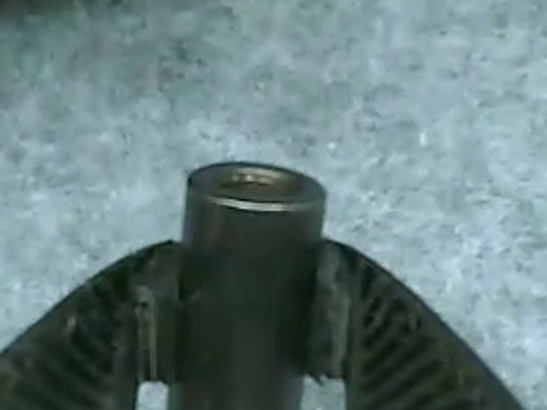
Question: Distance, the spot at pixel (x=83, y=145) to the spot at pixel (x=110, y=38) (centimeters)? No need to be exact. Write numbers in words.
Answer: Two centimetres

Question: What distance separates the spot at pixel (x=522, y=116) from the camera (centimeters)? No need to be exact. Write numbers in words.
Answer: Fifteen centimetres

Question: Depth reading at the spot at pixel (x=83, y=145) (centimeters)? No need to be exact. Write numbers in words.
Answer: Sixteen centimetres

